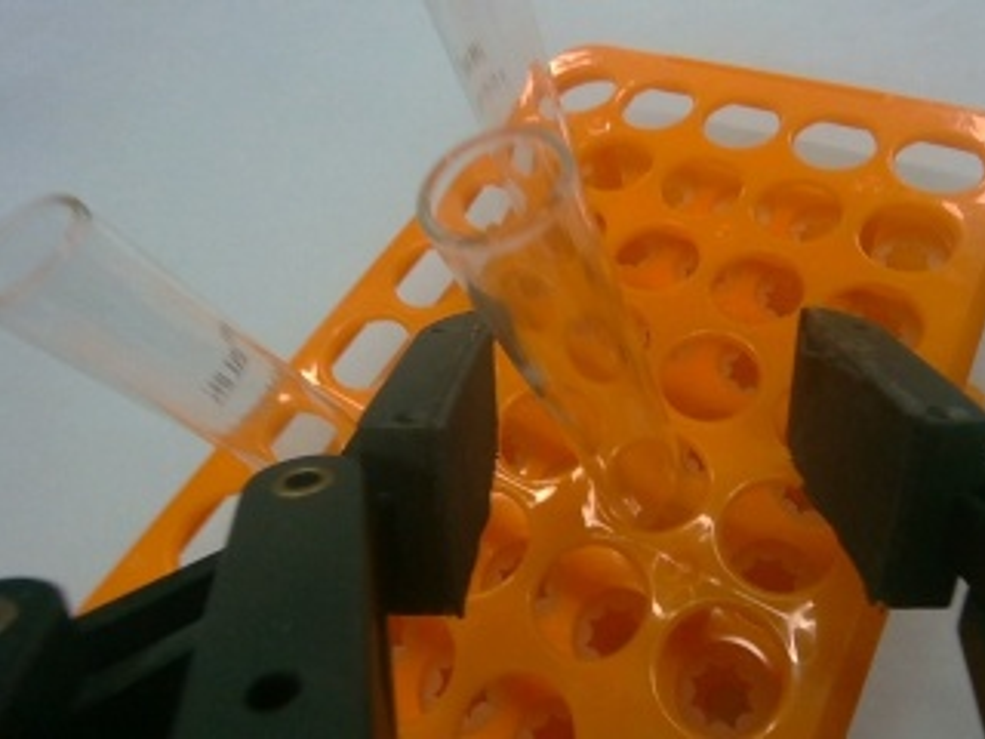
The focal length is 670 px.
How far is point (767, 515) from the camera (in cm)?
11.0
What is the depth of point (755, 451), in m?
0.115
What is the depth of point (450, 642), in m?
0.107
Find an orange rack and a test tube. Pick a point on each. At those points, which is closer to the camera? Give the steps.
Orange rack: at (789, 192), depth ≈ 14.7 cm
Test tube: at (60, 281), depth ≈ 6.7 cm
Comparison: 6.7 < 14.7
Answer: test tube
